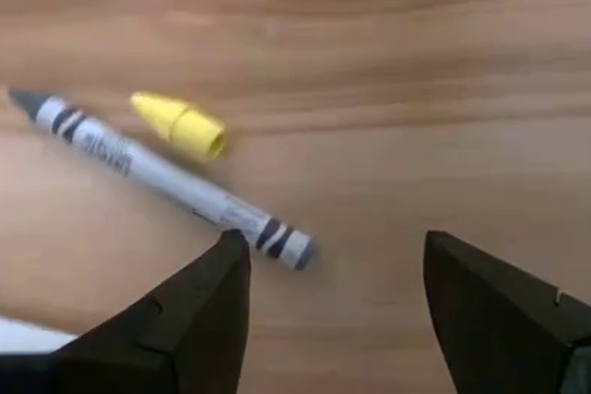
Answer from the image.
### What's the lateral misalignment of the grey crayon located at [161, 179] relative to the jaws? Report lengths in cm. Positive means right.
-4.6

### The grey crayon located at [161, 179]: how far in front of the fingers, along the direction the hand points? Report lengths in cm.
2.0

